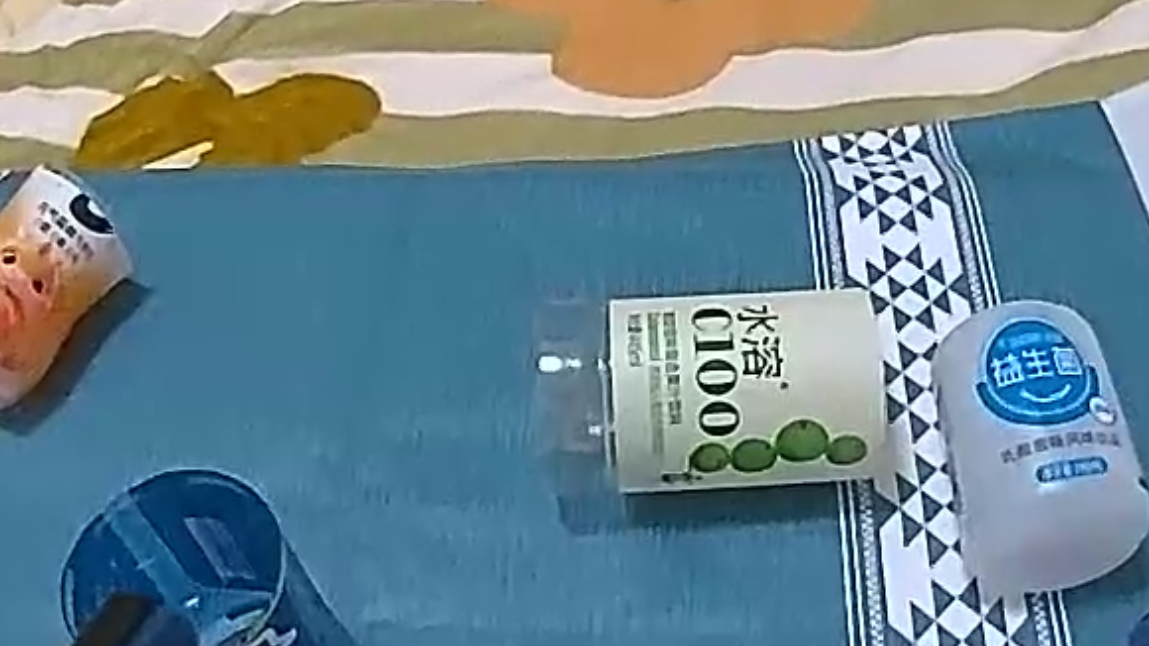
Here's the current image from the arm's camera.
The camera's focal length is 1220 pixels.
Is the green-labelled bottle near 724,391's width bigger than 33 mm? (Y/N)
Y
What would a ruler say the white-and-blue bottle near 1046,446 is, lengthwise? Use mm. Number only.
91
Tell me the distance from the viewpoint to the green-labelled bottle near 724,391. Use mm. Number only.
362
